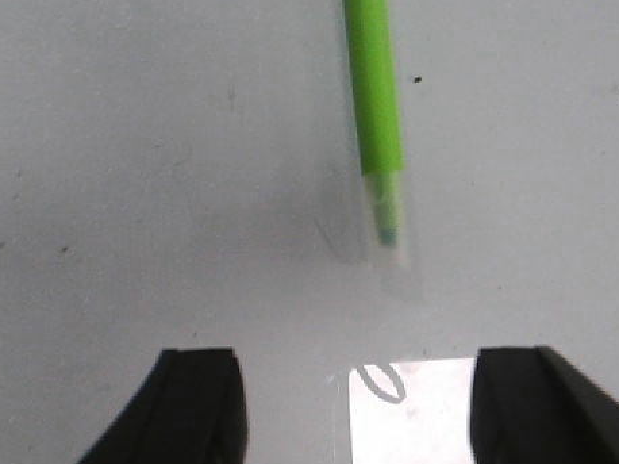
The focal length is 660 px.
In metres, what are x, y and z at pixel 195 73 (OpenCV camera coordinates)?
(-0.042, -0.059, 0.249)

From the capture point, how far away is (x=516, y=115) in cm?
25.1

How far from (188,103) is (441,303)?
0.120 metres

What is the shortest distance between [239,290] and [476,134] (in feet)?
0.351

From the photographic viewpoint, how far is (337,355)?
24.9 centimetres

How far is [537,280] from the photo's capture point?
0.823ft

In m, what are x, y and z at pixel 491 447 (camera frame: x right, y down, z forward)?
(0.027, 0.032, 0.099)

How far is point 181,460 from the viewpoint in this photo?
0.086m

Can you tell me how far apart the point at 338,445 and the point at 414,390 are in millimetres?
35

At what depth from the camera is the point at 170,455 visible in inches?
3.43

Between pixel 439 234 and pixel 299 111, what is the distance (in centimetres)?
7.0

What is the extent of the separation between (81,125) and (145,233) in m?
0.046

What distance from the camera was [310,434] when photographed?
0.814 ft

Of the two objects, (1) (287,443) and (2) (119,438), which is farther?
(1) (287,443)

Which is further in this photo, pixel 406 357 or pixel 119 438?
pixel 406 357

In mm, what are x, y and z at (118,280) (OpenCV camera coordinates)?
(-70, 18, 247)

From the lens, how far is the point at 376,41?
24.3cm

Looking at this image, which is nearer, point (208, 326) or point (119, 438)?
point (119, 438)

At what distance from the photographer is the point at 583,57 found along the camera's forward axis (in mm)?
252

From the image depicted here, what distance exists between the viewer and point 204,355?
0.110 metres

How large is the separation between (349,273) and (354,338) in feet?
0.080
